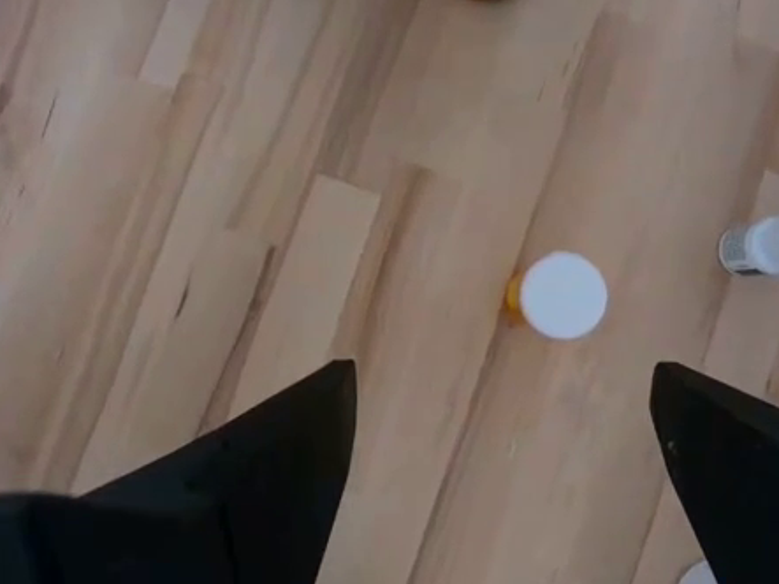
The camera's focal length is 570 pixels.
Q: Relative to the white cap at (561, 298), is steering to the right a move toward or away from it?
A: Toward
Q: If the left side of the image is trimmed away right up to the gripper, is the white cap at (561, 298) removed?
A: No
